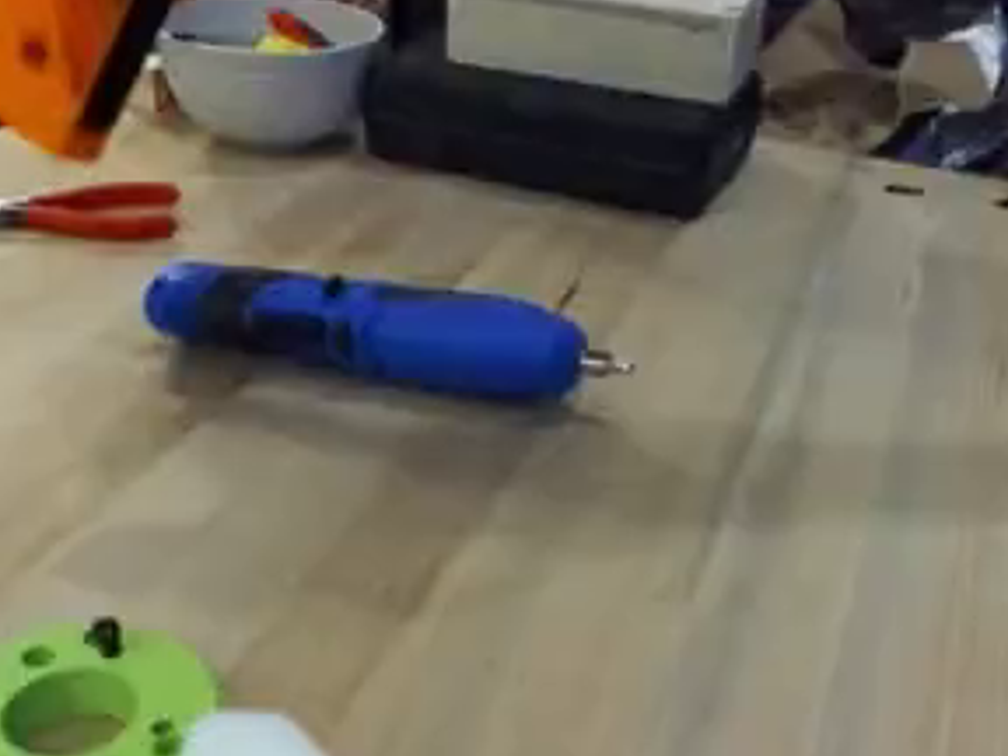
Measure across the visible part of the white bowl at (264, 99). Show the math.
Physical size: about 12.2 cm
Opposite edges: (166, 70), (362, 70)
Size in the image = 362 - 166 = 196 px
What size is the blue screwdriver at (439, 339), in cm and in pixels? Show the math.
Physical size: about 22.8 cm
Opposite edges: (145, 303), (631, 364)
Size in the image = sqrt((631 - 145)^2 + (364 - 303)^2) = 490 px
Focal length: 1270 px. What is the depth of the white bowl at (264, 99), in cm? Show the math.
Depth = focal length * physical size / size in the image = 1270 * 12.2 / 196 = 79.1 cm
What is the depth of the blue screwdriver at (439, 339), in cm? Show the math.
Depth = focal length * physical size / size in the image = 1270 * 22.8 / 490 = 59.1 cm
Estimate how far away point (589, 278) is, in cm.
71.0
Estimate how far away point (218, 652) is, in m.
0.43
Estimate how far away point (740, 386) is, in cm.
61.5
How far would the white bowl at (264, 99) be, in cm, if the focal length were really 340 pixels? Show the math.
Depth = focal length * physical size / size in the image = 340 * 12.2 / 196 = 21.2 cm
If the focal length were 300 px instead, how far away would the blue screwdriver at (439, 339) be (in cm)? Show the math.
Depth = focal length * physical size / size in the image = 300 * 22.8 / 490 = 14.0 cm
